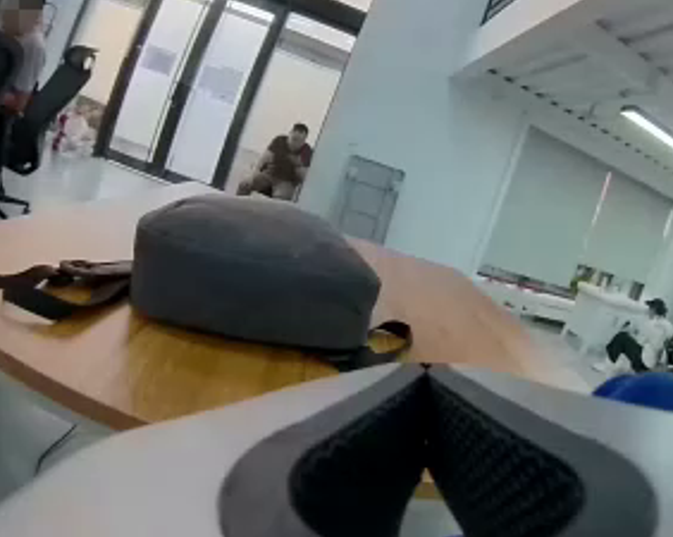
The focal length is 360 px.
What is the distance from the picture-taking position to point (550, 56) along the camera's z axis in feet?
8.519

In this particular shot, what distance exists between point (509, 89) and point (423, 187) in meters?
1.697

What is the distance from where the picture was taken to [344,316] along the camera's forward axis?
448 mm

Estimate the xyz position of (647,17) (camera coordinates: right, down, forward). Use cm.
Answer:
(200.1, -158.2, 141.1)

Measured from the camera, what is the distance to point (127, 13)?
3723 millimetres

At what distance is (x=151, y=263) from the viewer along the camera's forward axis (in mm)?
417

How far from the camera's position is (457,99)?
3790mm

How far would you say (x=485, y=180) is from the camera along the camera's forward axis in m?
4.083

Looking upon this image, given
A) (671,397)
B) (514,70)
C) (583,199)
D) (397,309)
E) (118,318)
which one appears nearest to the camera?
(671,397)

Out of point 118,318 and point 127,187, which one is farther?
point 127,187

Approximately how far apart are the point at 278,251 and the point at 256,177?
338.5cm

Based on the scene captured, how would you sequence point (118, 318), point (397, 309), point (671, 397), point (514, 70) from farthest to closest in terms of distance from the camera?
point (514, 70) → point (397, 309) → point (118, 318) → point (671, 397)

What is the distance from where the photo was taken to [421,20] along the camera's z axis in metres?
3.522

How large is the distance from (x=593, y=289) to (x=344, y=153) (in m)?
3.583

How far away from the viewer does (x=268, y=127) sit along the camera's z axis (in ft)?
13.656

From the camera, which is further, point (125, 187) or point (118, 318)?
point (125, 187)

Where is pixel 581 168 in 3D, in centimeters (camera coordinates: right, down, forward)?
(331.4, -127.0, 404.2)

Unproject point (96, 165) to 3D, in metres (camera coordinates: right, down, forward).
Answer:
(-2.766, -1.023, 3.793)

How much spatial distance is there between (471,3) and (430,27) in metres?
0.654

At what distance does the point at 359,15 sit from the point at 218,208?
174.36 inches

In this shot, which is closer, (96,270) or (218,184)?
(96,270)

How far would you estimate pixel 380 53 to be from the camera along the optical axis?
144.44 inches

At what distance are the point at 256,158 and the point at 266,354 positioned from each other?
4153 millimetres
